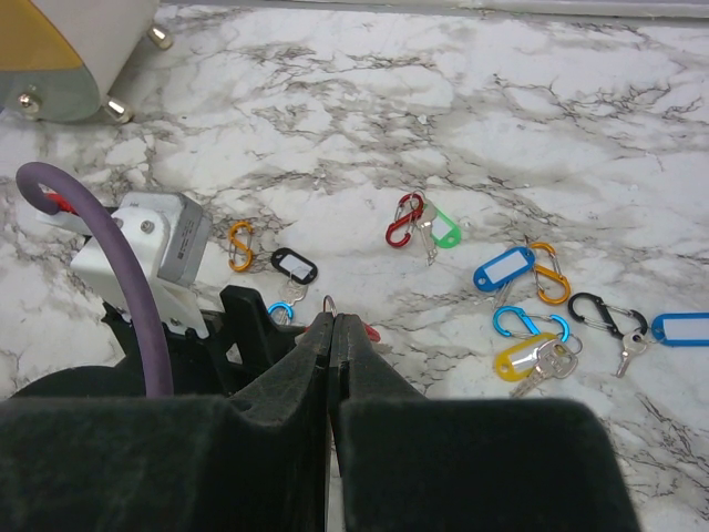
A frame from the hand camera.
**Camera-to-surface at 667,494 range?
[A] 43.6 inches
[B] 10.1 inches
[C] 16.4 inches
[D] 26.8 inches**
[B] 10.1 inches

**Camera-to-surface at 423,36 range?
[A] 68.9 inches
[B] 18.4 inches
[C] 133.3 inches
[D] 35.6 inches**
[B] 18.4 inches

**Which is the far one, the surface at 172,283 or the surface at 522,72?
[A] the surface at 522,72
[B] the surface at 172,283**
[A] the surface at 522,72

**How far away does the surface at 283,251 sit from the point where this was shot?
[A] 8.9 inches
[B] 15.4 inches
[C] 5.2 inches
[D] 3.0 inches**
[B] 15.4 inches

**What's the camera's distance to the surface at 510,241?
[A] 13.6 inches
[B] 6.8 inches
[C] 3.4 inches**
[A] 13.6 inches

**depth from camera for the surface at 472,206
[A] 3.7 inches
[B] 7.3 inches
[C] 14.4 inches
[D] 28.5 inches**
[C] 14.4 inches

